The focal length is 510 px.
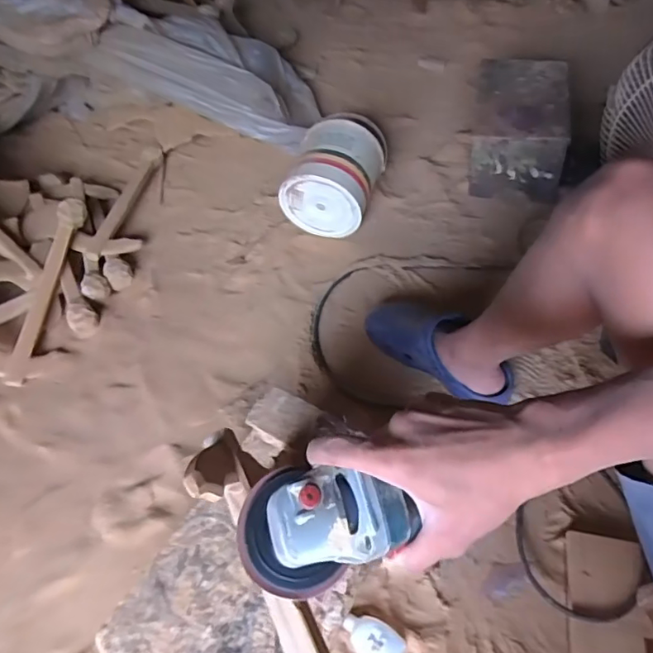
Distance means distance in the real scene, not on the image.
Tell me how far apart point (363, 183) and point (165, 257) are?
451 millimetres

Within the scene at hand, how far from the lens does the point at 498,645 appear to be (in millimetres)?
628

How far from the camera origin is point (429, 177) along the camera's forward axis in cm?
116.9

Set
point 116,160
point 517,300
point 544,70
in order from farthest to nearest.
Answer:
point 116,160, point 544,70, point 517,300

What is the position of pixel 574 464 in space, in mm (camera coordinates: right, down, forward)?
(157, 86, 317)

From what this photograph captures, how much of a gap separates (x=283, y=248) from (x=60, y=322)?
451 millimetres

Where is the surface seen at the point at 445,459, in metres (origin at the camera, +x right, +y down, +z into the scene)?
(0.076, 0.084, 0.326)

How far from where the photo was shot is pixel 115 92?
3.974 ft

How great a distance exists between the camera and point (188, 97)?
1158mm

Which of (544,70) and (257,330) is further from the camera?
(544,70)

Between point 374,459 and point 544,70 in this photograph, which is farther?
point 544,70

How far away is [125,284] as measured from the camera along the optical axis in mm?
1058

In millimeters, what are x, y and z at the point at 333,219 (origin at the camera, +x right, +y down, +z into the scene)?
(16, -226, 1056)

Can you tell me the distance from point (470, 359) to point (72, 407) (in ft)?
2.191

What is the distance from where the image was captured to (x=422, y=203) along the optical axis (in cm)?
112.7

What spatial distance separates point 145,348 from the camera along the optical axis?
0.975 metres

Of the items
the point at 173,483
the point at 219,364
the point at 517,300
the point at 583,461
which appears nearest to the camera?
the point at 583,461

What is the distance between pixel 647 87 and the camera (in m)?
0.545

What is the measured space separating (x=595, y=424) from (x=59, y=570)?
2.436ft

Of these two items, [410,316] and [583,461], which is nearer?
[583,461]

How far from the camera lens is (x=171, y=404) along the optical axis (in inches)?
35.09

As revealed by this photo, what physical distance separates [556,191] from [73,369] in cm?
103.3

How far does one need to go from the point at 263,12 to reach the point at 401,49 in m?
0.450
